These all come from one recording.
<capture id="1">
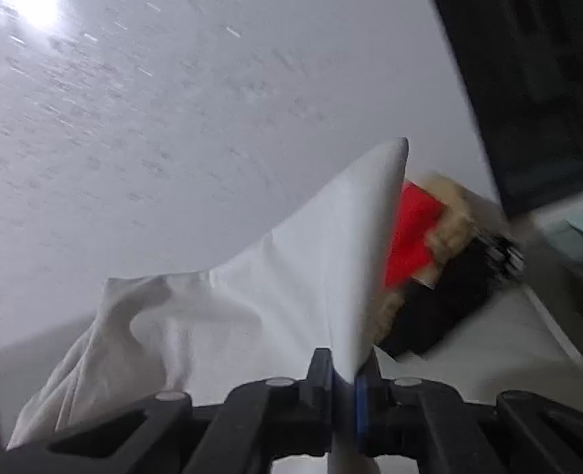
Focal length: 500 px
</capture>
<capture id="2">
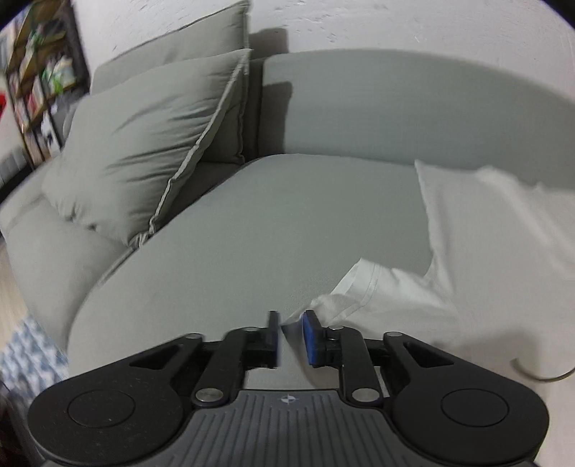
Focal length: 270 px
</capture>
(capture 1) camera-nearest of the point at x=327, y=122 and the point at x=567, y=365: The point at x=567, y=365
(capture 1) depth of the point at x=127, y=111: 978 millimeters
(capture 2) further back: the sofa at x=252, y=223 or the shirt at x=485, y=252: The sofa
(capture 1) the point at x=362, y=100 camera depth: 922 millimeters
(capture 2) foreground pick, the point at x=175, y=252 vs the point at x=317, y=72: The point at x=175, y=252
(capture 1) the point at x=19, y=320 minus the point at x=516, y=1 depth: 211 millimeters
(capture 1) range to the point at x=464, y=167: 925 millimeters
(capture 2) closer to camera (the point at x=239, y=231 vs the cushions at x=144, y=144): The point at x=239, y=231
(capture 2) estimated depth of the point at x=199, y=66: 489 millimeters
